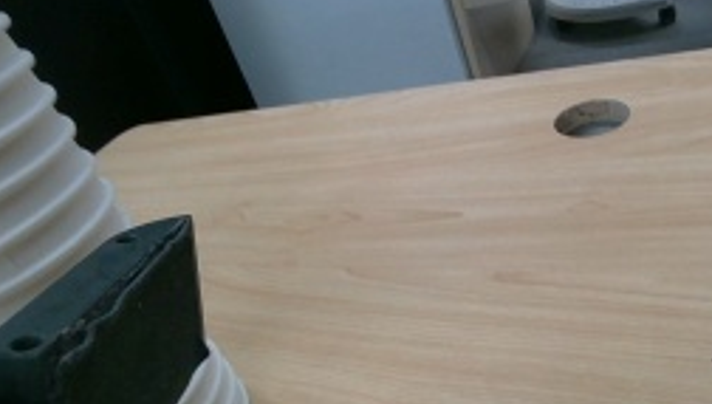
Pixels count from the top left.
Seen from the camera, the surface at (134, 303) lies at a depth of 7.6 cm.
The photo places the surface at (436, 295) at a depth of 31.6 cm.
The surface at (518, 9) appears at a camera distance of 195.3 cm.
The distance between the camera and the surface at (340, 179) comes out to 45.7 cm.
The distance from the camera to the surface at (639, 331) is 24.9 cm.
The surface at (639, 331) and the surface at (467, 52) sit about 147.6 cm from each other.
